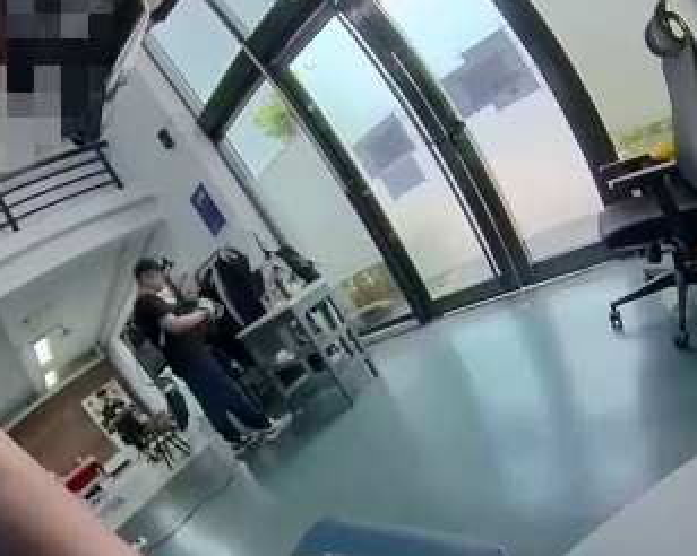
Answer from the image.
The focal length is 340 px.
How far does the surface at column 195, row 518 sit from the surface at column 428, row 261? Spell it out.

eight feet

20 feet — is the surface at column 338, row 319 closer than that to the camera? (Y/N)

Y

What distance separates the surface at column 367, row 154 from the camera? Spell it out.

eight feet

